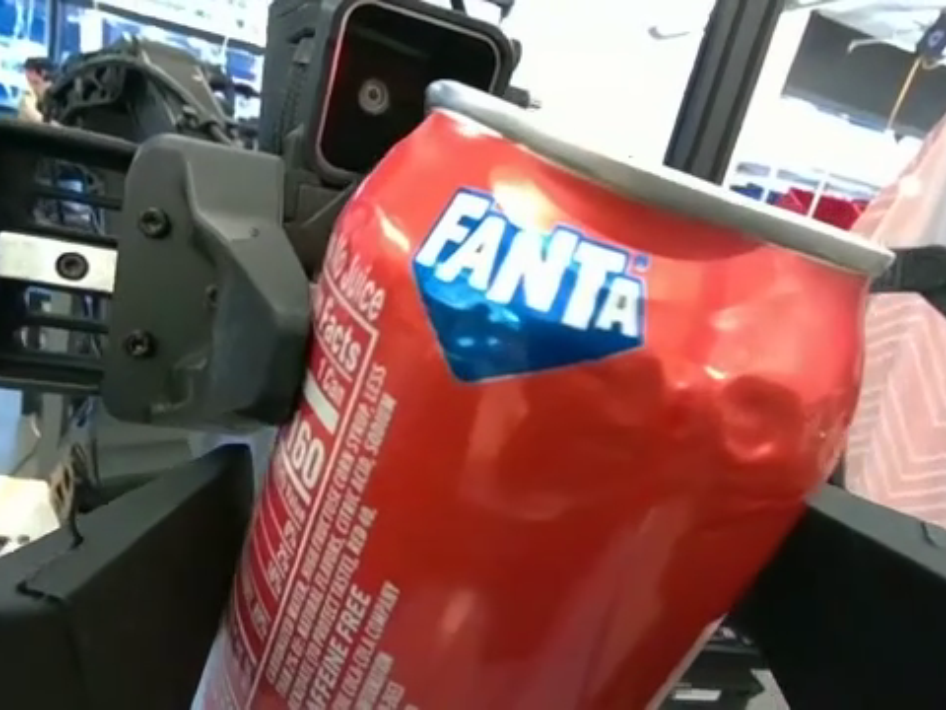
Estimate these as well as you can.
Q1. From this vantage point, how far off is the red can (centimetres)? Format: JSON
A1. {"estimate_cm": 6.7}

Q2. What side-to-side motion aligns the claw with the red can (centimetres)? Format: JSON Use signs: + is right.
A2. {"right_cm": 0.5}

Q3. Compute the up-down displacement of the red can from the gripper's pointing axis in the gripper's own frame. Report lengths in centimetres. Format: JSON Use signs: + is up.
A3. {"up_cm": 2.4}

